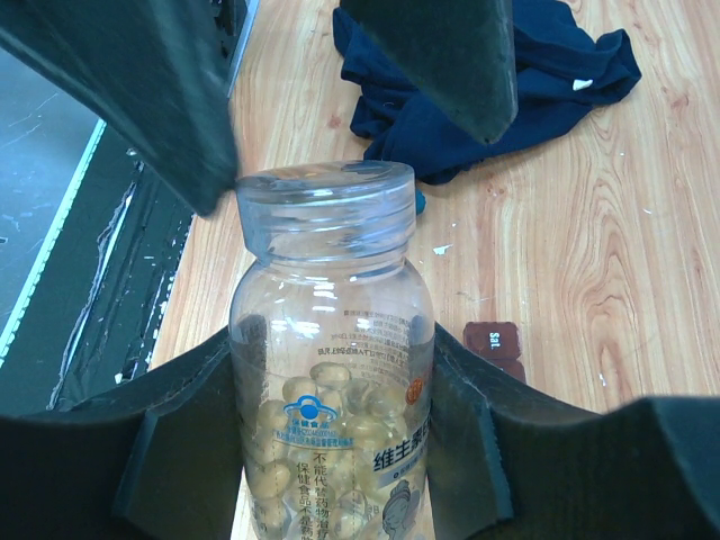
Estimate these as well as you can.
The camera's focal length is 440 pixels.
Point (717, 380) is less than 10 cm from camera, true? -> nope
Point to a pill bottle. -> (329, 339)
